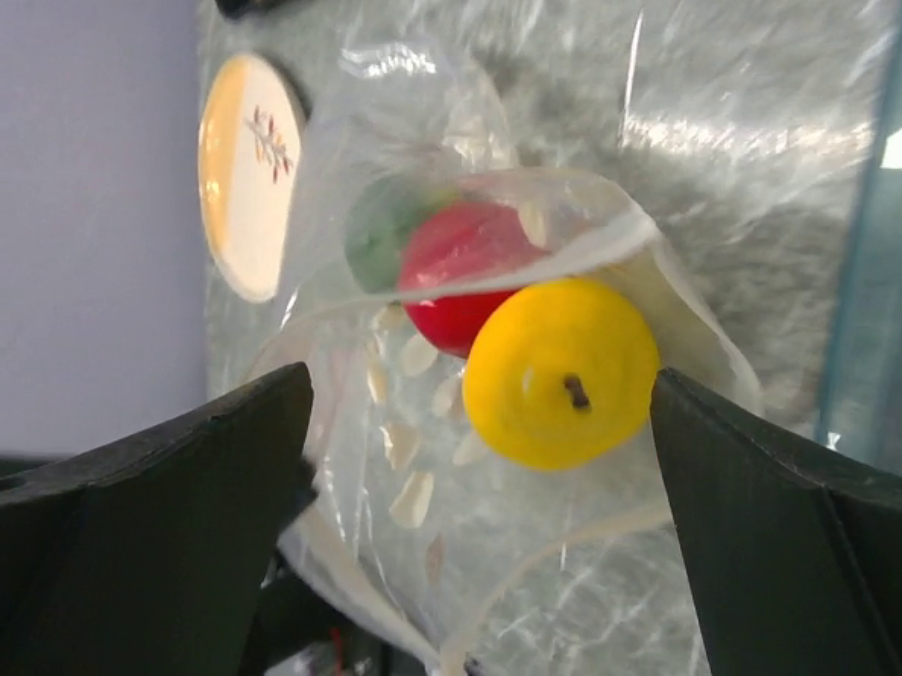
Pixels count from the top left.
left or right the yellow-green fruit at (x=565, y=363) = Right.
